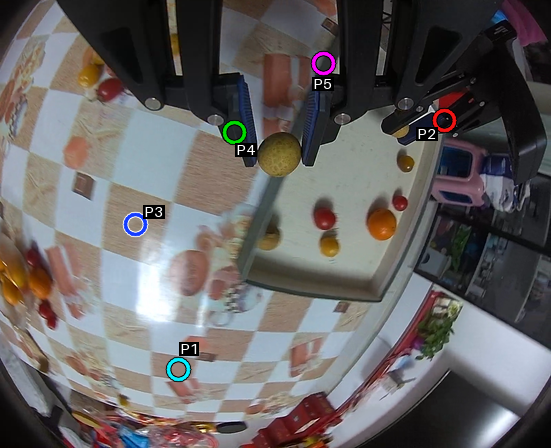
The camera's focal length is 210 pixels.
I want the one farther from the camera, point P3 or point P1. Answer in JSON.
{"estimate": "point P1"}
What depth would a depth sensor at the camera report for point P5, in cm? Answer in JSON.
{"estimate_cm": 17.7}
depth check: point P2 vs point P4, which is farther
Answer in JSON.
{"estimate": "point P2"}
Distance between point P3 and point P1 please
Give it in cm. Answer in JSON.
{"estimate_cm": 21.2}
